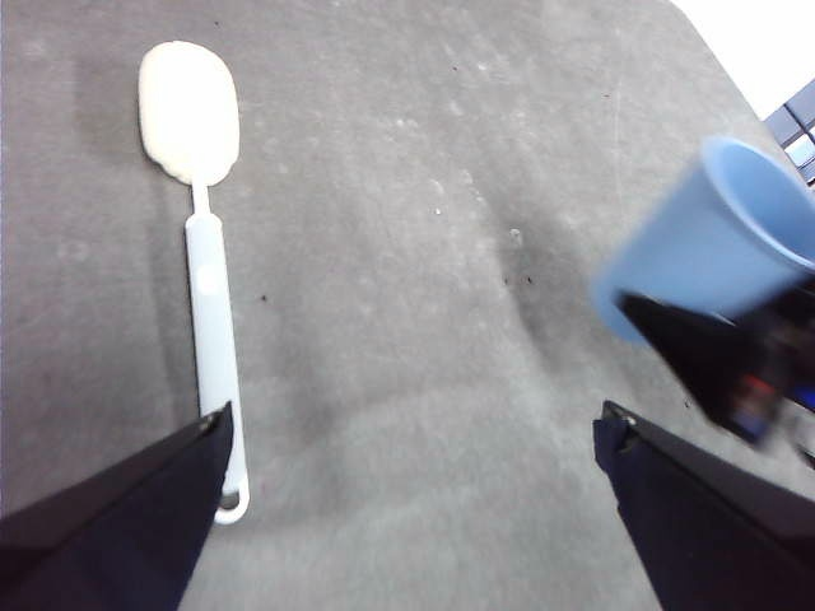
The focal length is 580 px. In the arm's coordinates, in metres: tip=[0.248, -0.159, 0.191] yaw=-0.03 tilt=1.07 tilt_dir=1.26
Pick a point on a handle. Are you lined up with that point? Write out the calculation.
Handle: at (217, 363)
Going straight down, the gripper lands at: (239, 580)
Offset right in the image ~ -0.033 m
Offset up in the image ~ 0.092 m
Image right, in the arm's axes = (cos(yaw), sin(yaw)) = (cos(-0.03), sin(-0.03)) = (1.000, -0.030)
Image up, in the arm's axes = (-sin(yaw), cos(yaw)) = (0.030, 1.000)
Move = offset right * image right + offset up * image up = -0.033 * (1.000, -0.030) + 0.092 * (0.030, 1.000) = (-0.030, 0.093) m
New position = tip + move = (0.248, -0.159) + (-0.030, 0.093) = (0.218, -0.066) m
Distance to move = sqrt((-0.030)**2 + 0.093**2) = 0.098 m
Lined up (within 0.02 m)? 0.098 >= 0.02, so no
